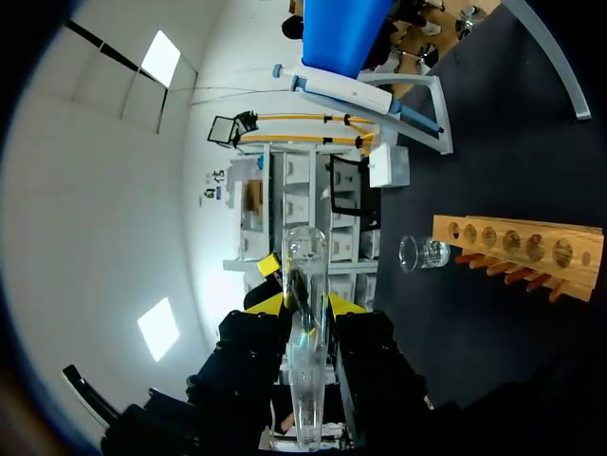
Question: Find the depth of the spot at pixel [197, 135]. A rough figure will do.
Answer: 215 centimeters.

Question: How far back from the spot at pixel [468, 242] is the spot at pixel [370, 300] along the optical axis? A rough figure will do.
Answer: 178 centimeters.

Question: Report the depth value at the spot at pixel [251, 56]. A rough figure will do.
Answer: 201 centimeters.

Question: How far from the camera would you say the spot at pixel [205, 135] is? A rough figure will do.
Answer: 215 centimeters.

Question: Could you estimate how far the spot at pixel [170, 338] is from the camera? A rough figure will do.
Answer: 168 centimeters.

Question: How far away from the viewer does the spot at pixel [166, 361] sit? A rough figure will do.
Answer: 153 centimeters.

